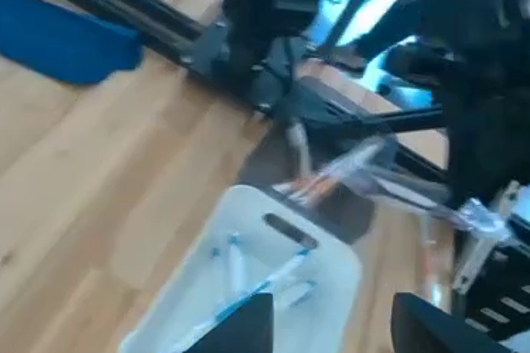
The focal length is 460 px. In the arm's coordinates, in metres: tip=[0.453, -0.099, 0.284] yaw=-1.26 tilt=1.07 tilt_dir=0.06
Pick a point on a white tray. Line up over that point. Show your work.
White tray: pixel (310, 325)
Where the gripper would land: below the picture
Gap right in the picture ≈ 0.127 m
Gap up in the picture ≈ 0.146 m
Picture right, in the arm's axes = (cos(yaw), sin(yaw)) = (cos(-1.26), sin(-1.26)) = (0.306, -0.952)
Picture up, in the arm's axes = (-sin(yaw), cos(yaw)) = (0.952, 0.306)
Move = gap right × picture right + gap up × picture up = 0.127 × (0.306, -0.952) + 0.146 × (0.952, 0.306) = (0.178, -0.076) m
New position = tip + move = (0.453, -0.099) + (0.178, -0.076) = (0.631, -0.175) m
Length of the move = √(0.178² + (-0.076)²) = 0.194 m
Lined up before moving (within 0.02 m)? 0.194 ≥ 0.02, so no
